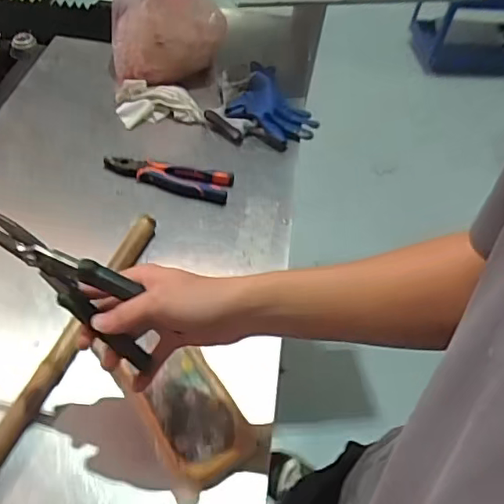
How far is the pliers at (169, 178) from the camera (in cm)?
80.8
